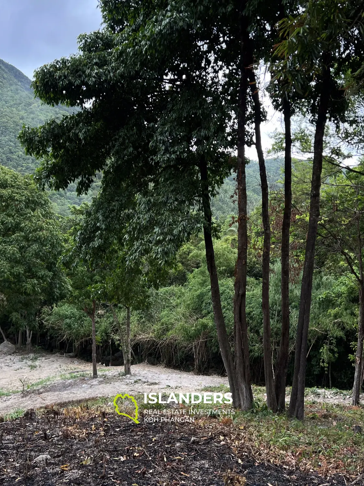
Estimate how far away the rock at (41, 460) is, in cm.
391.1
